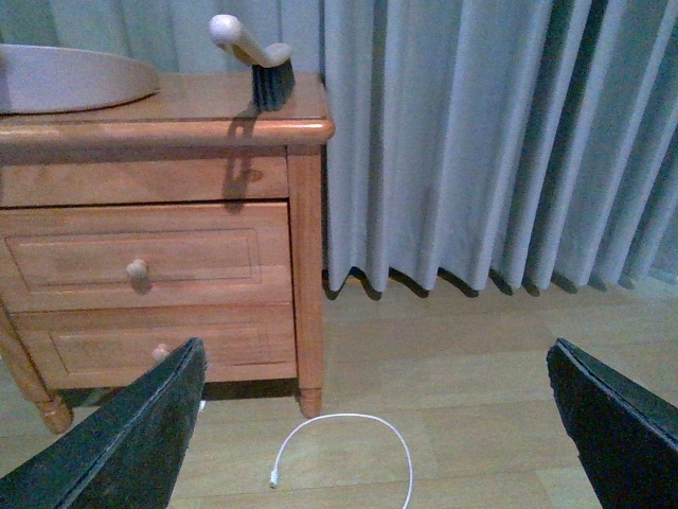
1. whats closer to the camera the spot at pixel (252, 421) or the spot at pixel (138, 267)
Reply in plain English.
It looks like the spot at pixel (138, 267) is nearer.
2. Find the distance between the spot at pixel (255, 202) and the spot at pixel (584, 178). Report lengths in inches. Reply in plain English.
Roughly 28.5 inches in a straight line.
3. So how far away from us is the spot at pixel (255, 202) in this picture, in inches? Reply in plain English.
19.5 inches, roughly.
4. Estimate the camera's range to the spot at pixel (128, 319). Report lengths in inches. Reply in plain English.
Estimated at 21.6 inches.
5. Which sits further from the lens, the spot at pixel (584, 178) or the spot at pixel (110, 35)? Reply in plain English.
The spot at pixel (584, 178) sits farther back.
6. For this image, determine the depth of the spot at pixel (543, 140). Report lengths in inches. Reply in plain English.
31.4 inches from the camera.
